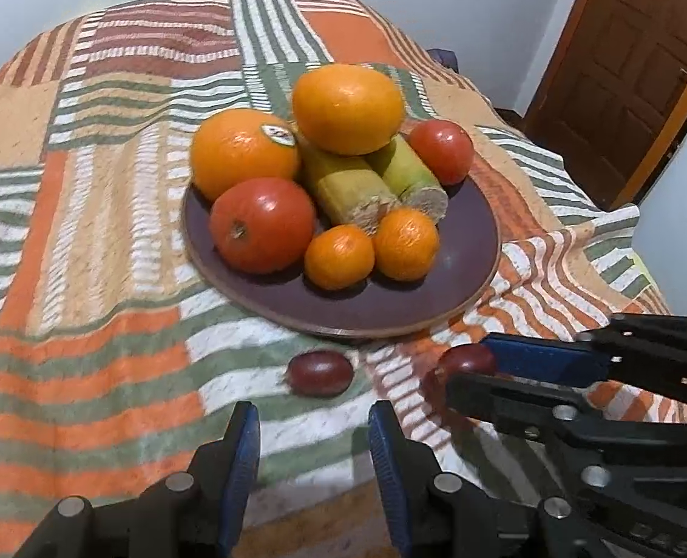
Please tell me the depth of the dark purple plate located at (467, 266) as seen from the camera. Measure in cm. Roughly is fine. approx. 21 cm
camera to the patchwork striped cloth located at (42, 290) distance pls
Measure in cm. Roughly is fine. approx. 16 cm
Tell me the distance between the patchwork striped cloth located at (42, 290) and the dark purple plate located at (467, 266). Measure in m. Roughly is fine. approx. 0.25 m
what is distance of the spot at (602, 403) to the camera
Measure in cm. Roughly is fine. approx. 16 cm
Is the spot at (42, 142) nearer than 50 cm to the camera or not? yep
